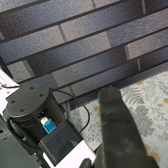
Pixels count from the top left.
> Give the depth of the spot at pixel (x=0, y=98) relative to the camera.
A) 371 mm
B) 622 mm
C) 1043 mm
A) 371 mm
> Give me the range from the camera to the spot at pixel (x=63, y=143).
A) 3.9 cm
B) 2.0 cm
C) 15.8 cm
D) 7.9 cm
C) 15.8 cm
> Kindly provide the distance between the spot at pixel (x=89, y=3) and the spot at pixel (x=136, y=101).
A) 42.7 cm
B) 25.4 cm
A) 42.7 cm
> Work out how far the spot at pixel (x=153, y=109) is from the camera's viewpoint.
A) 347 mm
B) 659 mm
B) 659 mm
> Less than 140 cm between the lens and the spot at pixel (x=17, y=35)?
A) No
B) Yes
B) Yes
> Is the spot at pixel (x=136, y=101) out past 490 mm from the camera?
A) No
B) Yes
B) Yes
